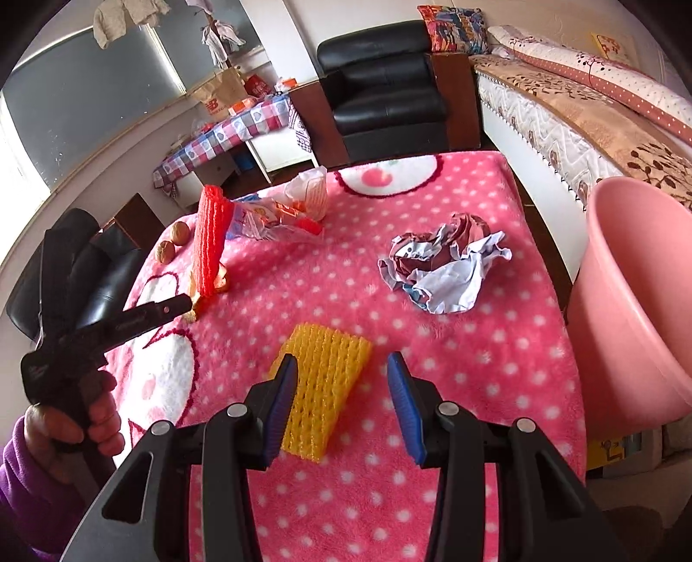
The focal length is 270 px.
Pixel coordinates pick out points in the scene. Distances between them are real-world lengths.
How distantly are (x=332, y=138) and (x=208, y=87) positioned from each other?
41.01 inches

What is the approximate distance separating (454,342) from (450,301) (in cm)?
3.2

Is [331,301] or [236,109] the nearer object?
[331,301]

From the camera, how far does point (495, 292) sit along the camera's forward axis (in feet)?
0.50

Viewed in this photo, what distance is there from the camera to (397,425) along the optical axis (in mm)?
129

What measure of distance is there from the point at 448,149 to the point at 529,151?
649 mm

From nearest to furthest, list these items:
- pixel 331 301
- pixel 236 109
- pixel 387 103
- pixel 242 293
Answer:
1. pixel 331 301
2. pixel 242 293
3. pixel 387 103
4. pixel 236 109

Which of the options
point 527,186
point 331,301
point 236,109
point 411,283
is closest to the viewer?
point 411,283

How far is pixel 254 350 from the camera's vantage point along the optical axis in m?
0.19

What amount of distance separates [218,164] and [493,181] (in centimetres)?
213.7

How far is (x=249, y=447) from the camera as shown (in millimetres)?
62

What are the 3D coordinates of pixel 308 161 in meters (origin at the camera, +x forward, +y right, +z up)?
(1.586, -0.237, 0.863)

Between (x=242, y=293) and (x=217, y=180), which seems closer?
(x=242, y=293)

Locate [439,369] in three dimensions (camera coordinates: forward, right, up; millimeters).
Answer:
(139, 54, -43)

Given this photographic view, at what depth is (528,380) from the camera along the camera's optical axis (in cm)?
11.2

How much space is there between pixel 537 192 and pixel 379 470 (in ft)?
2.91

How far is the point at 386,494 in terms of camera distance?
0.11m

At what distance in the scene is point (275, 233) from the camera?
0.20 m

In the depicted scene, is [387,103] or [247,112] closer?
[387,103]

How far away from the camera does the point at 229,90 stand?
1333mm

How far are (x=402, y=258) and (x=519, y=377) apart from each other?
0.10 metres

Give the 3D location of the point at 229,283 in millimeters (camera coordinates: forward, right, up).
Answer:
(251, -115, 10)

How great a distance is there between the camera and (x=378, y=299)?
18.4 centimetres
